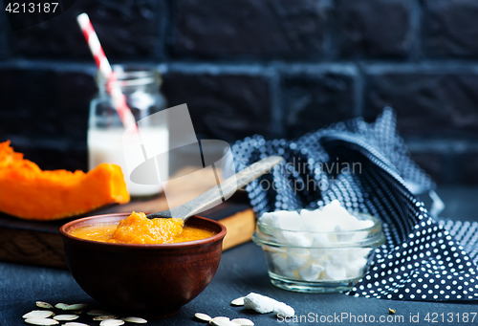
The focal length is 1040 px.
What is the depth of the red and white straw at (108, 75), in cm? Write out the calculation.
Edges: (79, 14), (133, 131)
Physical size across the view ~ 11.5 cm
Size in pixels = sqrt((133 - 79)**2 + (131 - 14)**2) = 129 px
Depth = focal length * physical size / size in pixels = 1040 * 11.5 / 129 = 92.7 cm
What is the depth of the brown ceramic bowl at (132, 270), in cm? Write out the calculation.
Edges: (64, 250), (221, 257)
Physical size across the view ~ 10.5 cm
Size in pixels = sqrt((221 - 64)**2 + (257 - 250)**2) = 157 px
Depth = focal length * physical size / size in pixels = 1040 * 10.5 / 157 = 69.6 cm
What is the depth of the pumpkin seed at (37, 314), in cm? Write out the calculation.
Edges: (24, 314), (53, 313)
Physical size across the view ~ 2.0 cm
Size in pixels = sqrt((53 - 24)**2 + (314 - 313)**2) = 29 px
Depth = focal length * physical size / size in pixels = 1040 * 2.0 / 29 = 71.7 cm
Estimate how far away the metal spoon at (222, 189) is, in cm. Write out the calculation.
Edges: (150, 219), (280, 156)
Physical size across the view ~ 11.0 cm
Size in pixels = sqrt((280 - 150)**2 + (219 - 156)**2) = 144 px
Depth = focal length * physical size / size in pixels = 1040 * 11.0 / 144 = 79.4 cm
